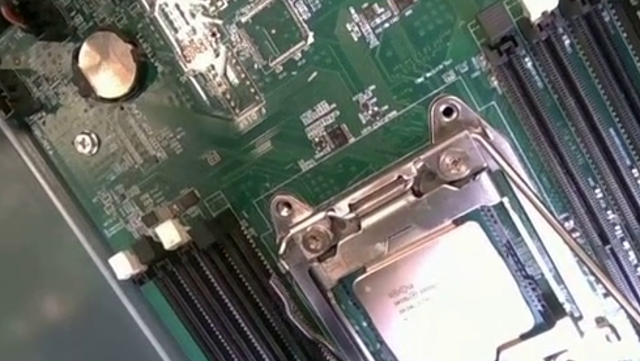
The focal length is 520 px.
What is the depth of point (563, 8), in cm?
12.1
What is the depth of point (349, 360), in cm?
17.2
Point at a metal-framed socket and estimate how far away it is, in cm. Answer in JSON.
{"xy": [449, 281], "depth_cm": 15.0}
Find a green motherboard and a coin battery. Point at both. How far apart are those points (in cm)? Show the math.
Green motherboard: pixel (306, 59), depth ≈ 14.9 cm
Coin battery: pixel (107, 64), depth ≈ 15.7 cm
Difference in the image plane ≈ 6.1 cm
Depth difference = 15.7 − 14.9 = 0.8 cm
Distance = √(difference in the image plane² + depth difference²) = √(6.1² + 0.8²) = 6.2 cm
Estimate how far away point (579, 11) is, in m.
0.118
